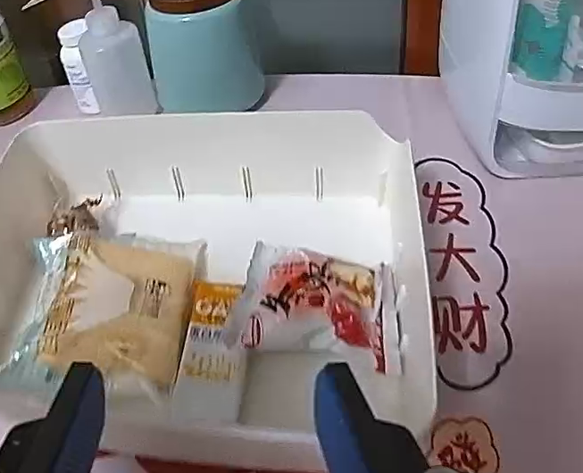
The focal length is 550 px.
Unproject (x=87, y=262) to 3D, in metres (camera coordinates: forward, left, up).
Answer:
(0.371, 0.145, -0.019)

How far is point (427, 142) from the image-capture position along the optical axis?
0.51 meters

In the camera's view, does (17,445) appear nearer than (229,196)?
Yes

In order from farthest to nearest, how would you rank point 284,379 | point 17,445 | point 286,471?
point 284,379, point 286,471, point 17,445

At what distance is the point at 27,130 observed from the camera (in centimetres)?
41.4

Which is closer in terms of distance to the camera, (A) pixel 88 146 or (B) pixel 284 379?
(B) pixel 284 379

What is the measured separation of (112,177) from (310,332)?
0.772 ft

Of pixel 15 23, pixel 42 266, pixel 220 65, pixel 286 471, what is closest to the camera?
pixel 286 471

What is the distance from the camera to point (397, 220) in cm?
39.7

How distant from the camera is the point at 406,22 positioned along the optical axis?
56.9cm

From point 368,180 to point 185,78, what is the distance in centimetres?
20.2

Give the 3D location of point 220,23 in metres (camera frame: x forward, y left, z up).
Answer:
(0.462, 0.060, 0.191)

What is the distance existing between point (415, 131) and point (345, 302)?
9.75 inches

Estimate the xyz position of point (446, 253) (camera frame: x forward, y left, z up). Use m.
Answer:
(0.420, -0.123, -0.013)

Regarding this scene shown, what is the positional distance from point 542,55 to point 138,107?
1.276 feet

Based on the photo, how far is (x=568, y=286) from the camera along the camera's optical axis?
39.3 cm

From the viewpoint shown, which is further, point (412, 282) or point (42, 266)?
point (42, 266)

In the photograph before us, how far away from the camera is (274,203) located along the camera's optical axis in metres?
0.46

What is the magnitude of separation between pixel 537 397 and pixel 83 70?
1.657 feet

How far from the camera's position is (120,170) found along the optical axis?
45.0cm

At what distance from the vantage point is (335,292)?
1.100ft

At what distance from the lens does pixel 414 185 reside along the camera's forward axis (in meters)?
0.34

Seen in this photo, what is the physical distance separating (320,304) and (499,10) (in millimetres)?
244
